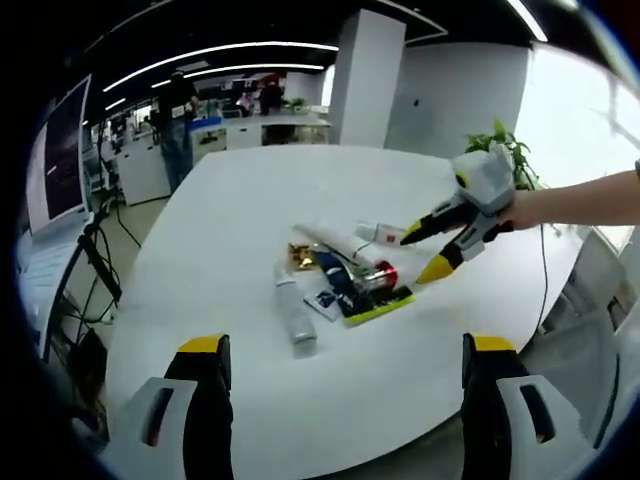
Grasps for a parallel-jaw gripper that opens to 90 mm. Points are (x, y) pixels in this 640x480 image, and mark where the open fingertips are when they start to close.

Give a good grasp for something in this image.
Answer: [[272, 308], [308, 299]]

